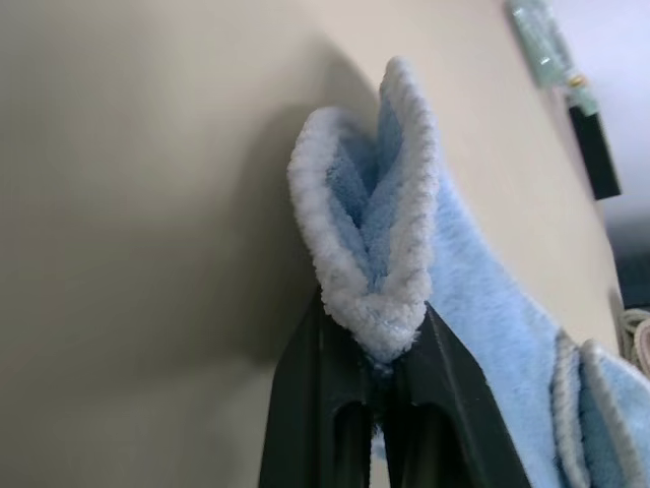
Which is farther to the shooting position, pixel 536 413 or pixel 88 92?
pixel 536 413

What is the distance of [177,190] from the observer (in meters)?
0.077

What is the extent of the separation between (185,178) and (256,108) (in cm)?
2.8

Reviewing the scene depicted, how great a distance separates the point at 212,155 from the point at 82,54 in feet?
0.092

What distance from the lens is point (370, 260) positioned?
77 mm

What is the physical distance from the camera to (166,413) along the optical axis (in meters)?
0.068

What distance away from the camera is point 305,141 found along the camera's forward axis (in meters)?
0.094

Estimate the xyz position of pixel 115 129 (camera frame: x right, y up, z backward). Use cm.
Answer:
(-3.7, 2.1, -7.1)

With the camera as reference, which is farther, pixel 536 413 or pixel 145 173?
pixel 536 413

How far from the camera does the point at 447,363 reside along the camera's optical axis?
0.203 feet

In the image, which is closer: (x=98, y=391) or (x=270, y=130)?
(x=98, y=391)

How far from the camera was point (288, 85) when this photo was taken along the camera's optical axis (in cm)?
10.7

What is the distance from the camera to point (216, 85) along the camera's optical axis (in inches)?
3.47

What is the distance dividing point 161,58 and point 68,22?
17 mm

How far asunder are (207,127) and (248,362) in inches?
1.94

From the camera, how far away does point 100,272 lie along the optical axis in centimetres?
6.5

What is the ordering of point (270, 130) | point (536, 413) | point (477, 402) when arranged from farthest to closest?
1. point (536, 413)
2. point (270, 130)
3. point (477, 402)

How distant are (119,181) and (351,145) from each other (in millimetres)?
60

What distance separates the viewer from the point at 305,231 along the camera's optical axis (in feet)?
0.260

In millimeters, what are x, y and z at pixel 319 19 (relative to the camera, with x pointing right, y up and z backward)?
(-2, 73, -128)

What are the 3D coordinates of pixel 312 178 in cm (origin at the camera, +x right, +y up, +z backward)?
(-0.3, 1.5, -8.7)

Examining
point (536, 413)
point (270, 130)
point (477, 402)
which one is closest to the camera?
point (477, 402)

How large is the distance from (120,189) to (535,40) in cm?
50.7
